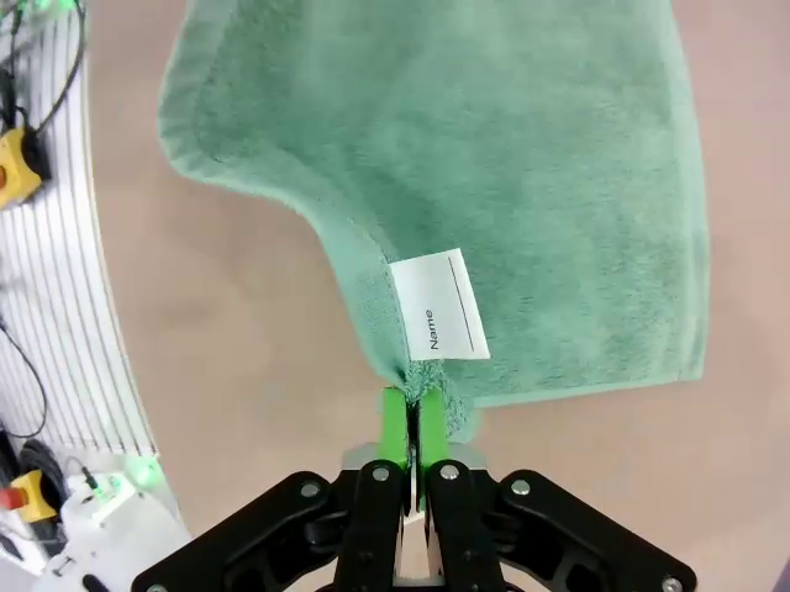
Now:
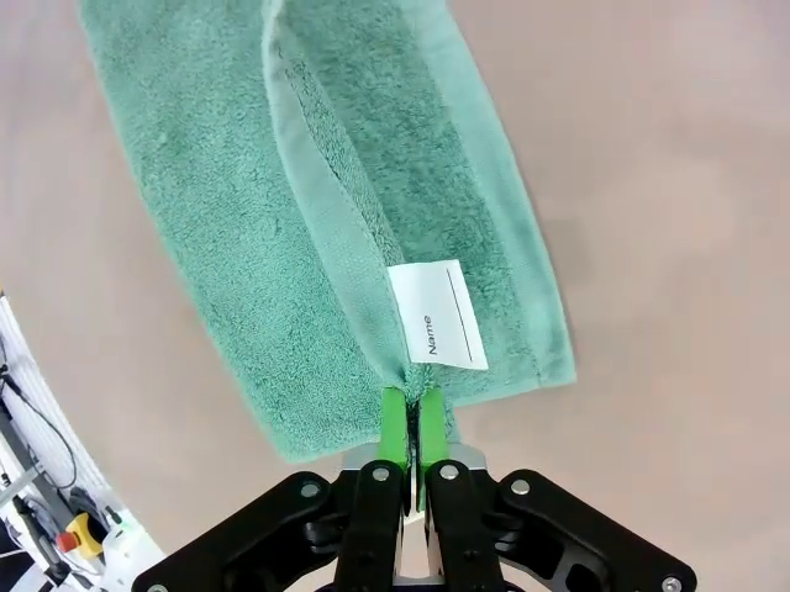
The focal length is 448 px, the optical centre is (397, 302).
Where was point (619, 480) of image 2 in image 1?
[697, 464]
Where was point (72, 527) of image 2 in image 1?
[21, 483]
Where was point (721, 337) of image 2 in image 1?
[779, 363]
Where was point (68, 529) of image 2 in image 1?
[15, 484]
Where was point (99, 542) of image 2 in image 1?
[52, 505]
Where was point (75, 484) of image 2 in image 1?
[36, 436]
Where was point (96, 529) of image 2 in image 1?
[50, 491]
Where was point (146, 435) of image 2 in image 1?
[255, 386]
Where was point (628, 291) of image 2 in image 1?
[741, 319]
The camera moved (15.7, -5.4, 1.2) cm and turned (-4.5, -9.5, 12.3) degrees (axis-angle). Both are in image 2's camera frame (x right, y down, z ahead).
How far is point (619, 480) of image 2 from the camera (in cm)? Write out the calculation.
In image 1: (697, 464)
Lens distortion: too large to triangulate
Estimated depth ≈ 21.9 cm
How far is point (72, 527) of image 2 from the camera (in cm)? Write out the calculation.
In image 1: (21, 483)
Lens distortion: too large to triangulate
Estimated depth ≈ 59.6 cm
